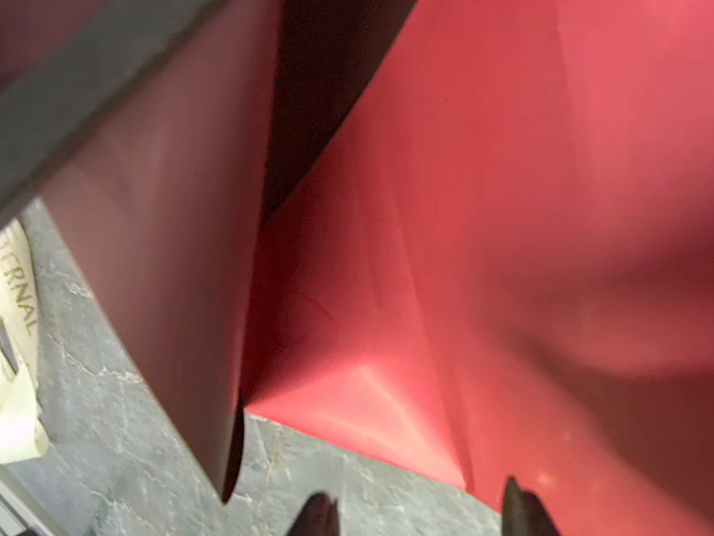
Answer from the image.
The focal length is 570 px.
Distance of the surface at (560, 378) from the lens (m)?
0.119 m

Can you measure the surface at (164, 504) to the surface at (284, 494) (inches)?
3.8 in

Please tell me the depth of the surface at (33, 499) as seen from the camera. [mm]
427 mm

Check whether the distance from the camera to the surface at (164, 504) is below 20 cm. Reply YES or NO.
NO

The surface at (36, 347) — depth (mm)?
358 mm

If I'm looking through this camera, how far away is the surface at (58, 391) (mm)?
353 mm

